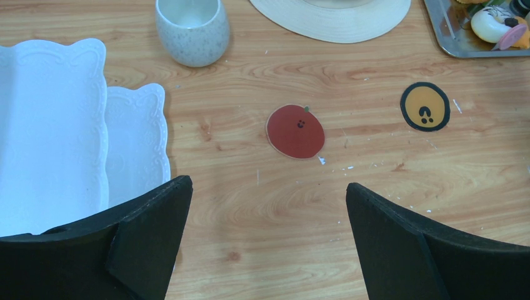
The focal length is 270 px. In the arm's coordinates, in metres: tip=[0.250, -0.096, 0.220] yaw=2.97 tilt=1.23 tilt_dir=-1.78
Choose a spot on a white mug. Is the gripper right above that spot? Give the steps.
White mug: at (192, 20)
Going straight down, the gripper lands at: (251, 223)
Error right in the image ≈ -0.095 m
Error up in the image ≈ 0.263 m
Image right, in the arm's axes = (cos(yaw), sin(yaw)) = (cos(2.97), sin(2.97)) = (-0.985, 0.171)
Image up, in the arm's axes = (-sin(yaw), cos(yaw)) = (-0.171, -0.985)
Move = error right × image right + error up × image up = -0.095 × (-0.985, 0.171) + 0.263 × (-0.171, -0.985) = (0.049, -0.275) m
New position = tip + move = (0.250, -0.096) + (0.049, -0.275) = (0.299, -0.371) m
Distance to move = √(0.049² + (-0.275)²) = 0.279 m
Lined up (within 0.02 m)? 0.279 ≥ 0.02, so no
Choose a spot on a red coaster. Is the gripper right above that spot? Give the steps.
Red coaster: at (295, 130)
Going straight down, the gripper lands at: (251, 223)
Error right in the image ≈ 0.058 m
Error up in the image ≈ 0.131 m
Image right, in the arm's axes = (cos(yaw), sin(yaw)) = (cos(2.97), sin(2.97)) = (-0.985, 0.171)
Image up, in the arm's axes = (-sin(yaw), cos(yaw)) = (-0.171, -0.985)
Move = error right × image right + error up × image up = 0.058 × (-0.985, 0.171) + 0.131 × (-0.171, -0.985) = (-0.080, -0.119) m
New position = tip + move = (0.250, -0.096) + (-0.080, -0.119) = (0.170, -0.215) m
Distance to move = √((-0.080)² + (-0.119)²) = 0.143 m
Lined up (within 0.02 m)? 0.143 ≥ 0.02, so no
